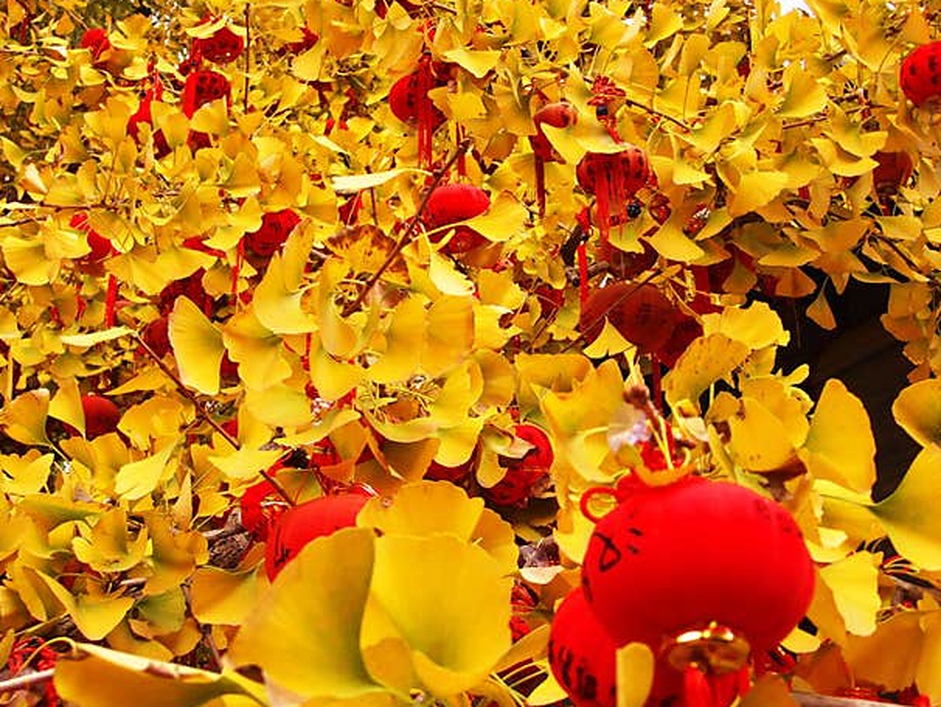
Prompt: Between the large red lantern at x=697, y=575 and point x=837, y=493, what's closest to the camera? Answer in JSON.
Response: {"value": "large red lantern at x=697, y=575"}

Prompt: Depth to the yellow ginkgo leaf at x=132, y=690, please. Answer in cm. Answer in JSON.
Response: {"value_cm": 43.2}

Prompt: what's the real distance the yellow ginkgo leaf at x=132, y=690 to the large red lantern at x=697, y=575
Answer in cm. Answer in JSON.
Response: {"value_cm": 20.2}

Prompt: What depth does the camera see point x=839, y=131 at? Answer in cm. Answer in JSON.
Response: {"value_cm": 89.6}

